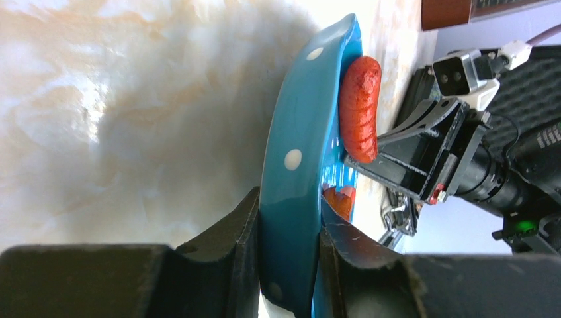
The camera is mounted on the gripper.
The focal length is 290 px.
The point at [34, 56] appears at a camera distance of 8.4 centimeters.
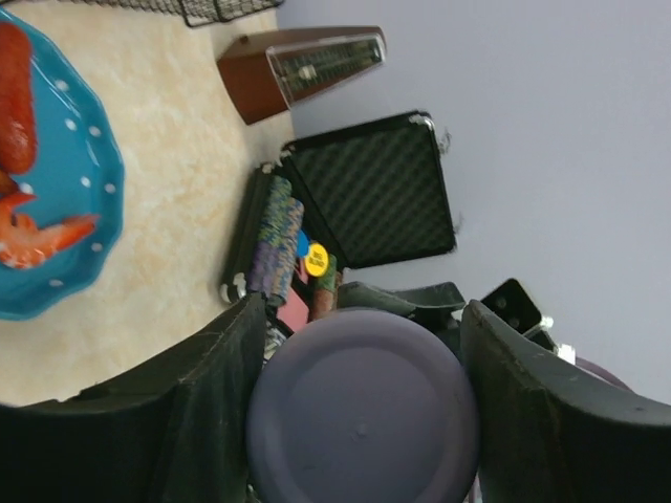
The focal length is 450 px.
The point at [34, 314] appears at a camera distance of 29.1 centimeters.
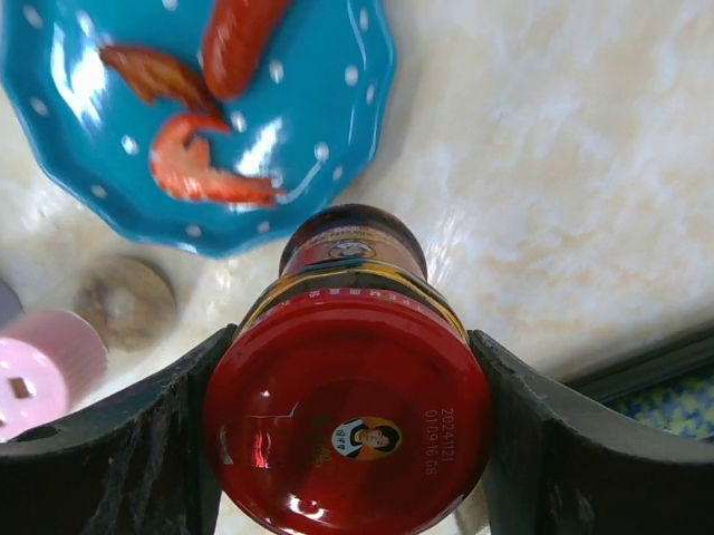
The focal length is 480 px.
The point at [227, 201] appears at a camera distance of 26.4 centimeters.
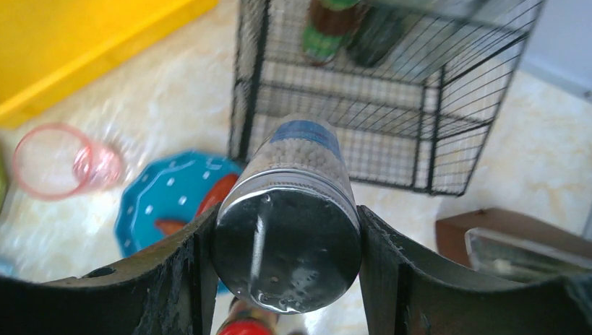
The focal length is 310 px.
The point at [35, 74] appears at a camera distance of 43.6 centimeters.
